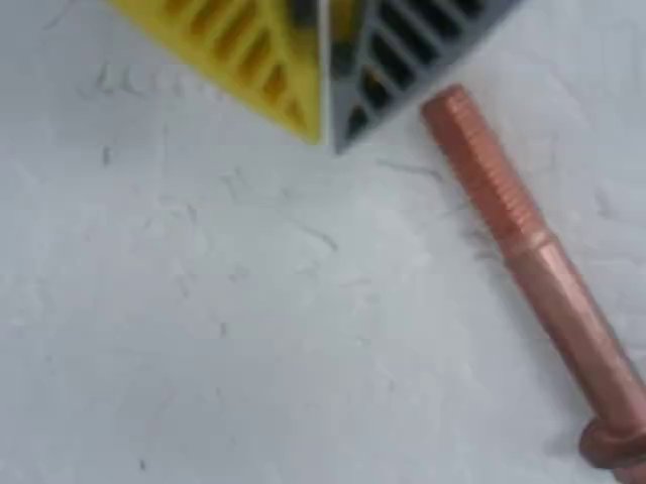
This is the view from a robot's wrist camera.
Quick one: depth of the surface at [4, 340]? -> 15.0 cm
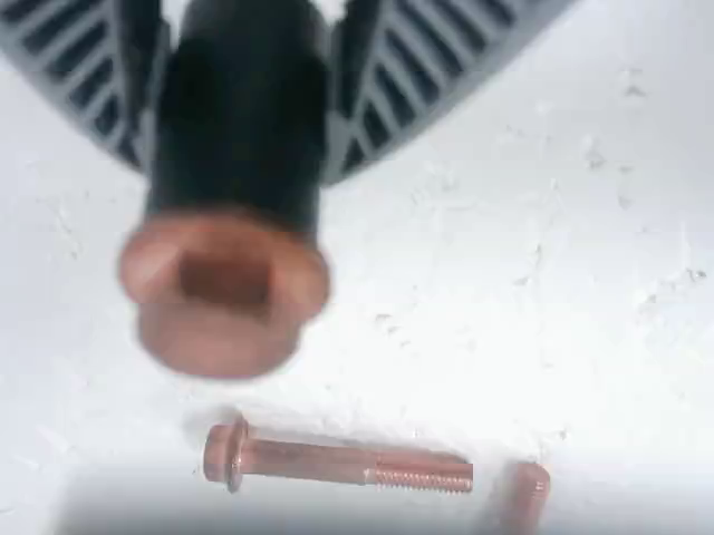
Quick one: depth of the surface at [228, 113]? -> 10.1 cm
